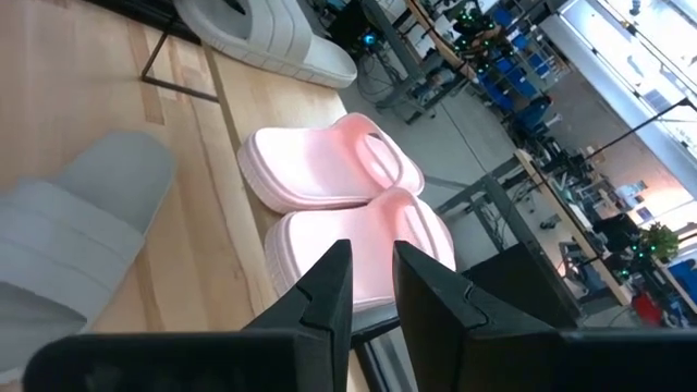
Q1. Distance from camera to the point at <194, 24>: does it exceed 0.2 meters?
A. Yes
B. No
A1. A

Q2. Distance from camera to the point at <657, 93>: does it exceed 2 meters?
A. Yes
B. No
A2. A

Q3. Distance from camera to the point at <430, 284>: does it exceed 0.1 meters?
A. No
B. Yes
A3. A

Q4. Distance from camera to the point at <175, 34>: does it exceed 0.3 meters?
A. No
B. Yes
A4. B

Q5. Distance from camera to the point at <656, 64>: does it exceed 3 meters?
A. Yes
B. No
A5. A

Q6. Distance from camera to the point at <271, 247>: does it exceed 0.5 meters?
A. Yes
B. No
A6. B

